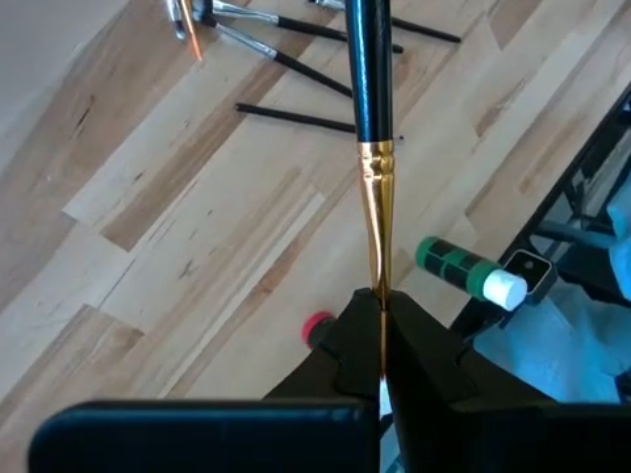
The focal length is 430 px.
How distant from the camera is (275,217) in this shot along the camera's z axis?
313 mm

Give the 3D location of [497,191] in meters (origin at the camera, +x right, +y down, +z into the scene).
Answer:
(0.187, -0.046, 0.426)

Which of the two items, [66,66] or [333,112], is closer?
[66,66]

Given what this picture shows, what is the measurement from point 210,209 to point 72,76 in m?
0.10

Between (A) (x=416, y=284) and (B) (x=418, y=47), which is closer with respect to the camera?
(B) (x=418, y=47)

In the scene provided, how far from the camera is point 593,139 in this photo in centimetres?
48.4

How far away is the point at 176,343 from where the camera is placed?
306 millimetres

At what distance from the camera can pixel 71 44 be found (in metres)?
0.22

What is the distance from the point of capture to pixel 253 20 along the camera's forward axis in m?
0.26

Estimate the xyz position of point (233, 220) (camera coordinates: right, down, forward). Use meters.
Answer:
(-0.056, -0.011, 0.297)

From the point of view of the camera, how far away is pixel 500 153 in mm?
410

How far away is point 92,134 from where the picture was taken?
24.1 centimetres

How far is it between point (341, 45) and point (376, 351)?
0.886ft

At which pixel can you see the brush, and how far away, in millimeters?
(368,79), 82 millimeters

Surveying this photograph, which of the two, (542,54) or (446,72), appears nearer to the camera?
(446,72)

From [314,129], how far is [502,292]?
188 mm

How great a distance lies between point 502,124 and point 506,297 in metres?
0.18

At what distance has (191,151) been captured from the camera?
0.27 metres
